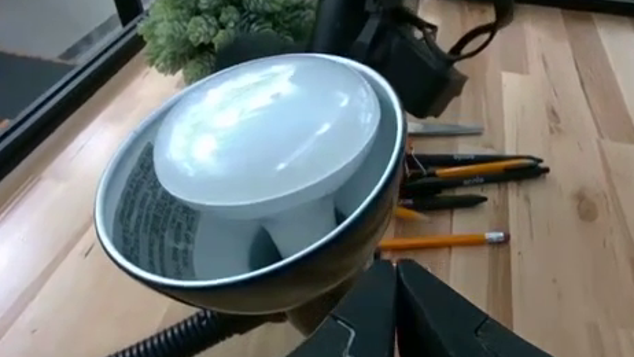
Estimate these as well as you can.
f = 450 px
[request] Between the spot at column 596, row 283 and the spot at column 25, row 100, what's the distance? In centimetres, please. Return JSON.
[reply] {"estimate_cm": 213.1}
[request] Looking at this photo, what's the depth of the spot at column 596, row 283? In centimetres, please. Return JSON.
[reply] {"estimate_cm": 29.4}
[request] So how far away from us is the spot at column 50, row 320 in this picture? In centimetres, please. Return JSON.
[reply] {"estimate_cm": 29.4}
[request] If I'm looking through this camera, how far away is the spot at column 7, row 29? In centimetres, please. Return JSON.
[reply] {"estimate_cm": 233.1}
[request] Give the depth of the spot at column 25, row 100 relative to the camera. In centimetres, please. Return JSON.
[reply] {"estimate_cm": 189.8}
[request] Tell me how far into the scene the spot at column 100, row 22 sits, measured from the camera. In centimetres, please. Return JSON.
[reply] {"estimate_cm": 238.4}
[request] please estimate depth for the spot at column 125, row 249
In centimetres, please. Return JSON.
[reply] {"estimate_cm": 17.8}
